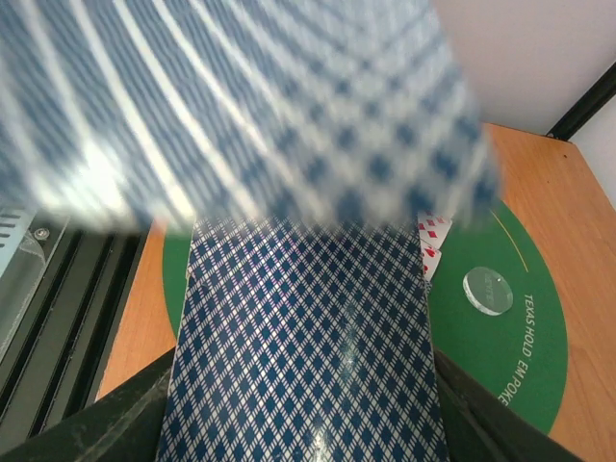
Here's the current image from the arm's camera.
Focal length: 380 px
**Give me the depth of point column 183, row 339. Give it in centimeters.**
Point column 183, row 339 sits about 7.5 cm away.

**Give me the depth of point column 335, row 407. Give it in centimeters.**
Point column 335, row 407 sits about 7.0 cm away.

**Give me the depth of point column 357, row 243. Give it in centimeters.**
Point column 357, row 243 sits about 8.9 cm away.

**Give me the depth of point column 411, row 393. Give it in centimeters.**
Point column 411, row 393 sits about 6.9 cm away.

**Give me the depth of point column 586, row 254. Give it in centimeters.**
Point column 586, row 254 sits about 54.3 cm away.

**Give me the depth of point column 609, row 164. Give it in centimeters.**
Point column 609, row 164 sits about 67.0 cm away.

